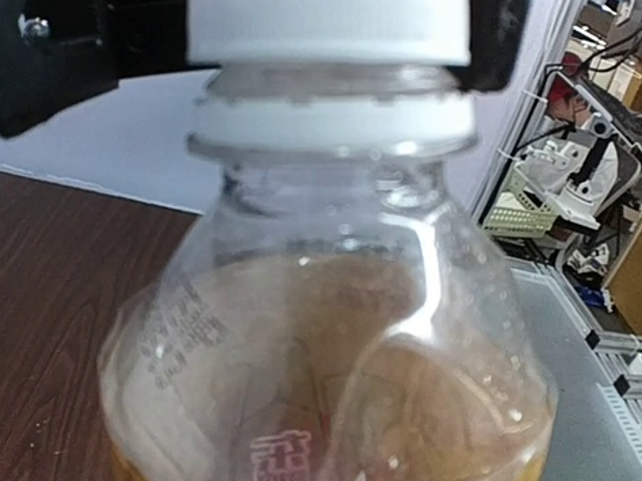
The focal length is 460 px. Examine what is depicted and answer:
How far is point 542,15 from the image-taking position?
62.0 cm

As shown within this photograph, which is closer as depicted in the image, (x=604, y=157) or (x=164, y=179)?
(x=164, y=179)

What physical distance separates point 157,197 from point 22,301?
331 millimetres

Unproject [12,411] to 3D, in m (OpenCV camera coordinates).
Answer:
(-0.284, 0.160, 0.336)

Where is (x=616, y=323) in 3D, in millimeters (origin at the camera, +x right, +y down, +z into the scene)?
(1855, 519, 2420)

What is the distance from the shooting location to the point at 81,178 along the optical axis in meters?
0.707

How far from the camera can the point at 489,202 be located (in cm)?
78.6

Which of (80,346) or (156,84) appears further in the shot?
(156,84)

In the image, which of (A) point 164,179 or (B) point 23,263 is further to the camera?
(A) point 164,179

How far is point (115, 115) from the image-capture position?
662mm

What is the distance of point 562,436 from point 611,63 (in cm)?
57.9

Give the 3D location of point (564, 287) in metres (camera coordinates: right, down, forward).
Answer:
(0.515, 0.101, 0.870)

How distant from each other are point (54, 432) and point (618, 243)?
12.995 ft

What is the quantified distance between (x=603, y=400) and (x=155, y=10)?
0.750 metres

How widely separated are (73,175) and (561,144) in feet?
3.976

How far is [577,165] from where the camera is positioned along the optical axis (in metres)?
1.197

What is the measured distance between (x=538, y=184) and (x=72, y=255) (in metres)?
1.164

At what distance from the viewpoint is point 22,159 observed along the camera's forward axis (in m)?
0.677

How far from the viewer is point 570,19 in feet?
1.996

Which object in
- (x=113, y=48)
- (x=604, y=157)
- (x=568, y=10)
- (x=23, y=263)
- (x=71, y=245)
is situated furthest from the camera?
(x=604, y=157)

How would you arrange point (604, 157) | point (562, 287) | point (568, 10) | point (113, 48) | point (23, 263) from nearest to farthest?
point (113, 48)
point (23, 263)
point (568, 10)
point (562, 287)
point (604, 157)

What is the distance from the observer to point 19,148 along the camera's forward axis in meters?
0.666

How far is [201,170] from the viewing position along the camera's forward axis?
0.722 meters
